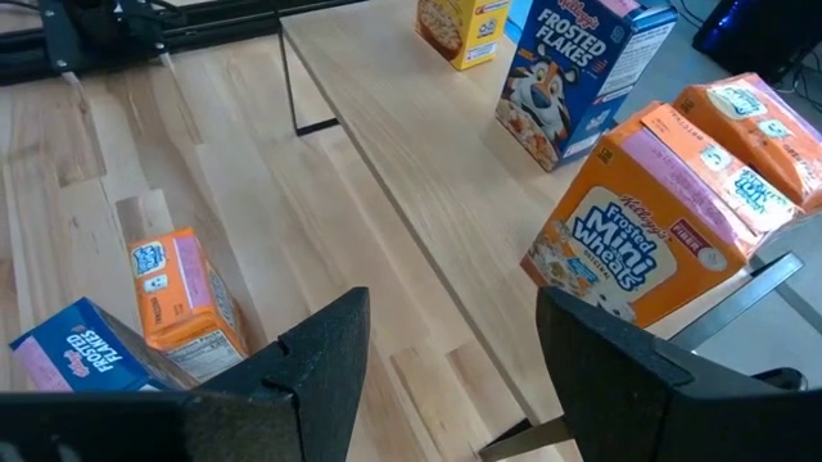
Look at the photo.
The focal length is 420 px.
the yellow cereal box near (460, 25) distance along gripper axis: 28.6 centimeters
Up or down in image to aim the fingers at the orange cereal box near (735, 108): up
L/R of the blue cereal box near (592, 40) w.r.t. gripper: right
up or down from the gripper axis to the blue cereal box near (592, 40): up
